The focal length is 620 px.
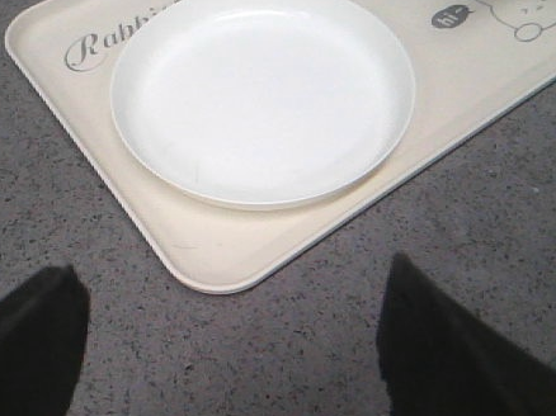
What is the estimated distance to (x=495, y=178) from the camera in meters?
0.361

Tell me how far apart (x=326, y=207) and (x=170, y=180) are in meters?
0.087

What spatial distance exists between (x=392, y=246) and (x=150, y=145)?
0.490ft

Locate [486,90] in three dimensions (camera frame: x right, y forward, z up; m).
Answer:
(0.129, 0.395, 0.073)

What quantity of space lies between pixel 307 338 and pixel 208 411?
5.8 centimetres

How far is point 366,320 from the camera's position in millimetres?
314

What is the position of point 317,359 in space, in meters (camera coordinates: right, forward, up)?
(0.019, 0.303, -0.072)

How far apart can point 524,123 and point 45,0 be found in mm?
329

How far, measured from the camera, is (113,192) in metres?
0.338

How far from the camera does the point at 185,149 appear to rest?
364 millimetres

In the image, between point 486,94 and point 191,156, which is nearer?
point 191,156

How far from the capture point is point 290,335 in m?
0.309

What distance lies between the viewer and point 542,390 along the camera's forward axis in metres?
0.080

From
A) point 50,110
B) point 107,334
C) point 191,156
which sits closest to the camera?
point 107,334

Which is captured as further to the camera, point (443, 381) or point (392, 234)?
point (392, 234)

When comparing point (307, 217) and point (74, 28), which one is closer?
point (307, 217)

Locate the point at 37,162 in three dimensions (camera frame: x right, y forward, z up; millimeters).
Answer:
(-144, 364, 27)

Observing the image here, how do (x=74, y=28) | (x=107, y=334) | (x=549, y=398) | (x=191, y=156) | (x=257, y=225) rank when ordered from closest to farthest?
(x=549, y=398)
(x=107, y=334)
(x=257, y=225)
(x=191, y=156)
(x=74, y=28)

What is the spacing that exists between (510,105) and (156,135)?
0.213 metres

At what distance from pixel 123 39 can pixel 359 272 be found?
0.230 meters

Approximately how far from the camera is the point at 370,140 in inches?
14.41

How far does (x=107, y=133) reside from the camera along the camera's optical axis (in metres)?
0.373

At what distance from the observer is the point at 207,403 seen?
0.291m
